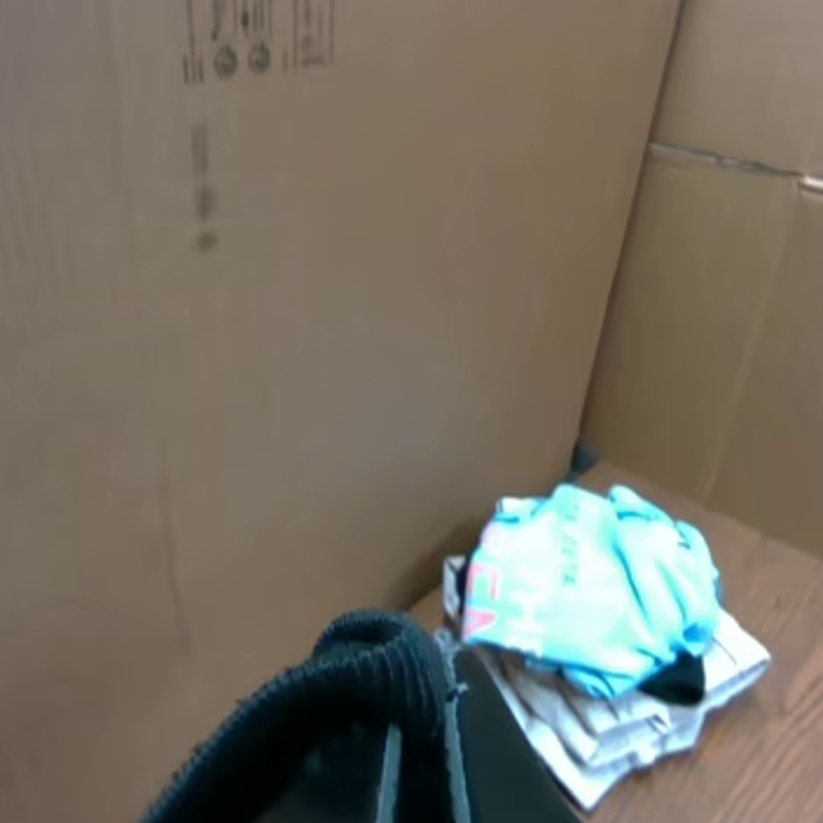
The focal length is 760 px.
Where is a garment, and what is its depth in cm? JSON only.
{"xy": [595, 581], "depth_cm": 70.5}
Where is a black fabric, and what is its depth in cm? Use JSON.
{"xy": [676, 686], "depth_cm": 69.0}
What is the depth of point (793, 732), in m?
0.77
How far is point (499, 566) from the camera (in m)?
0.72
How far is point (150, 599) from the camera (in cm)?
57.2
